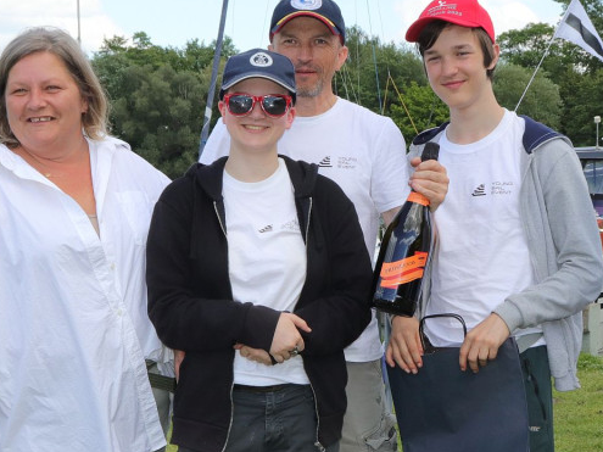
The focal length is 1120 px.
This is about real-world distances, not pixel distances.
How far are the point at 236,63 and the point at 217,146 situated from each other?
1.17 ft

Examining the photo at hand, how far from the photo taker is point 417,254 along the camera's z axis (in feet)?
9.95

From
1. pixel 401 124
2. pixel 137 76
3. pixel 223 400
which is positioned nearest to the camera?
pixel 223 400

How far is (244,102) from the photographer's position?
304 centimetres

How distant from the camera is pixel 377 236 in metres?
3.50

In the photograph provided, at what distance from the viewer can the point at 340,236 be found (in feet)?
10.1

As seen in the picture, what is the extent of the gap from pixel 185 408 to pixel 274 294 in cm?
39

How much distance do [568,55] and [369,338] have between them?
180ft

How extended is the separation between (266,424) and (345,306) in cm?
38

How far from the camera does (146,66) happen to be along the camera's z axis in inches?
2015

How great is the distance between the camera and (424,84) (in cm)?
3711

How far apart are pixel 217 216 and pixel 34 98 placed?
0.59m

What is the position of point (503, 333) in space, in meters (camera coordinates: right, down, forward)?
(0.54, 0.29, 2.96)

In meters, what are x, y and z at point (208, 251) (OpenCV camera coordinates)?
(-0.25, 0.07, 2.99)

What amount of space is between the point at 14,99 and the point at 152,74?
46512mm

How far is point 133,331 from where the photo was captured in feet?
10.0

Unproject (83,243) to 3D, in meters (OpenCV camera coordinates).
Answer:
(-0.58, 0.05, 2.99)

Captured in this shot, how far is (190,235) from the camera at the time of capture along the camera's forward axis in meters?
3.03

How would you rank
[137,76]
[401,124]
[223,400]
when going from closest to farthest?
1. [223,400]
2. [401,124]
3. [137,76]

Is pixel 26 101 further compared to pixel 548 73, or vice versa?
pixel 548 73

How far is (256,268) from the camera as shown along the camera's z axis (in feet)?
9.87

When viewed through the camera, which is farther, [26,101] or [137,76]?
[137,76]

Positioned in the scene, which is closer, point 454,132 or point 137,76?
point 454,132
